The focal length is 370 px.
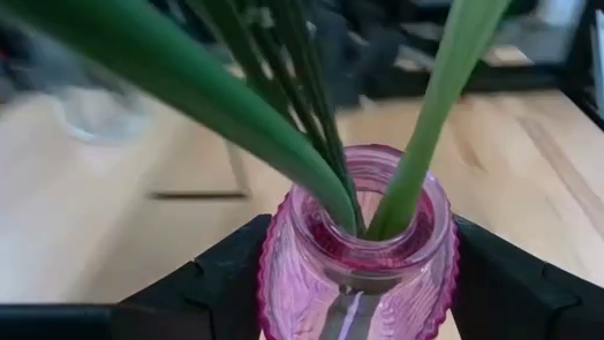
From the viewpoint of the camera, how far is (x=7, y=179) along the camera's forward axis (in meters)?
0.261

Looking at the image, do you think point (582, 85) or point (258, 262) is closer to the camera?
point (258, 262)

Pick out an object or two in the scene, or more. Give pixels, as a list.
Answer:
- pink ribbed vase (357, 267)

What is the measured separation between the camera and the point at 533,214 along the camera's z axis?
372mm

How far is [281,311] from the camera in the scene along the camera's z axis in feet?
0.266

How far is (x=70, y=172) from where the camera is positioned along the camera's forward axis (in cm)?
26.0

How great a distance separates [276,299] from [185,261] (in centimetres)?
32.0

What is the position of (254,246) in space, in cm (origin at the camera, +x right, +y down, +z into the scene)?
(-1.1, 1.7, 8.5)

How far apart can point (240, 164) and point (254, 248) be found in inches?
16.38

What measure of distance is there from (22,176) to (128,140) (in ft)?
0.238

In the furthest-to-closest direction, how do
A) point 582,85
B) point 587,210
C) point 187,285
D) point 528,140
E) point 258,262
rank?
point 582,85 > point 528,140 > point 587,210 > point 258,262 > point 187,285

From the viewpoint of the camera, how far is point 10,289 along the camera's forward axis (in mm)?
184

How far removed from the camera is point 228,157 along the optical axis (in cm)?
50.8

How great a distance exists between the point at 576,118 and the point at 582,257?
255 millimetres

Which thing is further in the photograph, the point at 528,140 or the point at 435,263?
the point at 528,140

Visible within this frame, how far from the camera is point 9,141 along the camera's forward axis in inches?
11.91

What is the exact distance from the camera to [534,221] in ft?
1.193

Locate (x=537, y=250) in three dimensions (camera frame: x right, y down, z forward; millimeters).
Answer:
(217, 74, 338)
